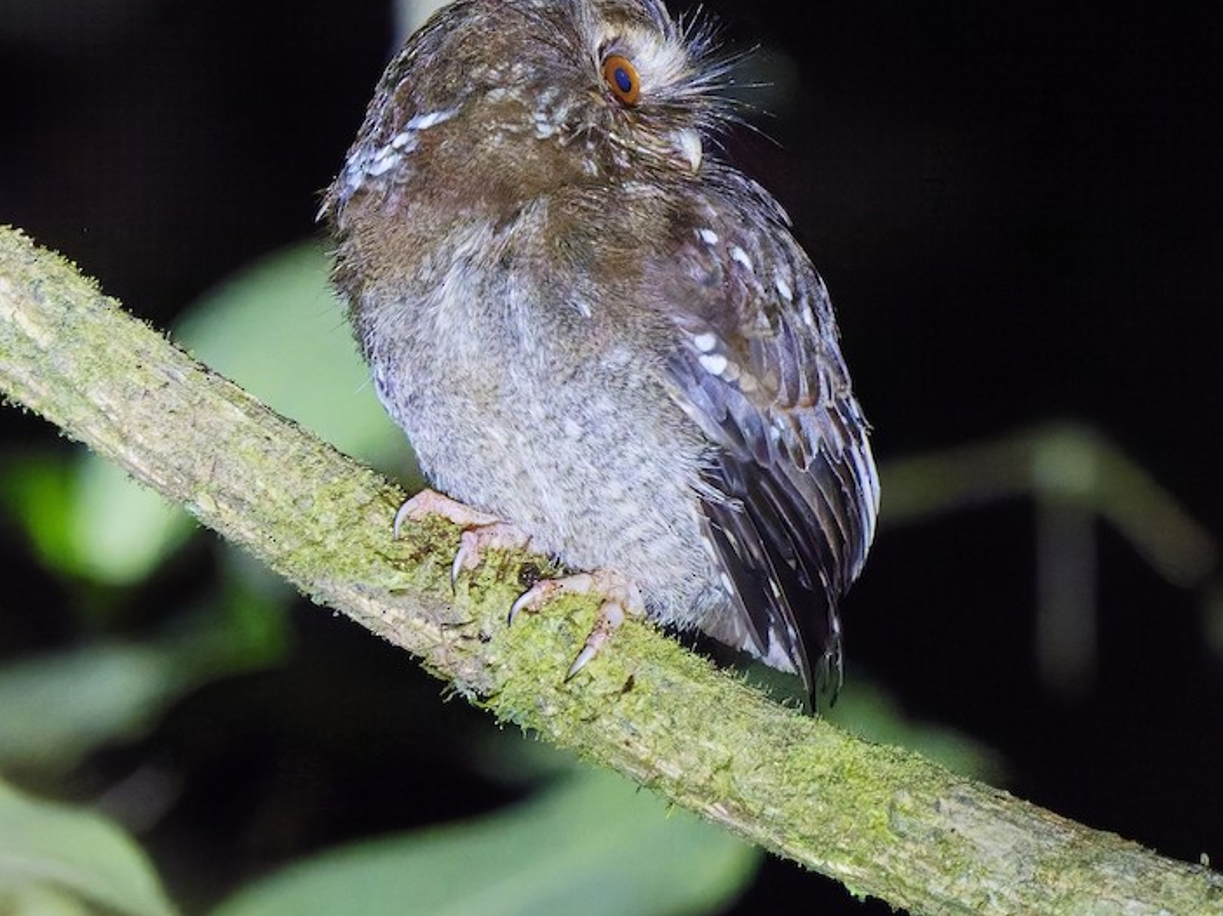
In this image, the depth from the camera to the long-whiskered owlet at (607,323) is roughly 30.1 centimetres.
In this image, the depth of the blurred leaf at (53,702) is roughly 37.1 centimetres.
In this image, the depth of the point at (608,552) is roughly 31.0 centimetres.
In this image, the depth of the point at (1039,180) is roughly 44.6 centimetres.
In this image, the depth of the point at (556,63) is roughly 31.4 centimetres.
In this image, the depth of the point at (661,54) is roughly 33.8 centimetres.
